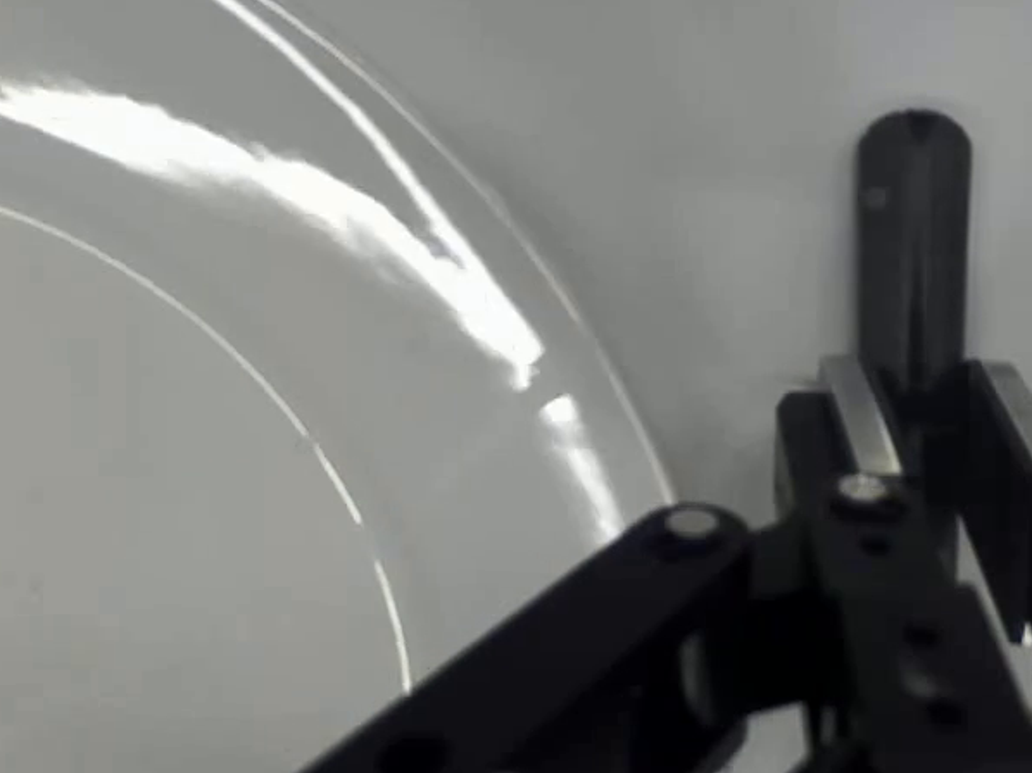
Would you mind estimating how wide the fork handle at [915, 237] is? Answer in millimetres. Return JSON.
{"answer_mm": 16}
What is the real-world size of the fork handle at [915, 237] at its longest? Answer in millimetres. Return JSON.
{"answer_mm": 40}
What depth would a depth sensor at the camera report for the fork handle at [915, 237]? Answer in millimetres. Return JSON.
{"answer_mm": 161}
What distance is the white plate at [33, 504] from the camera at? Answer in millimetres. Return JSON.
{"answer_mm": 181}
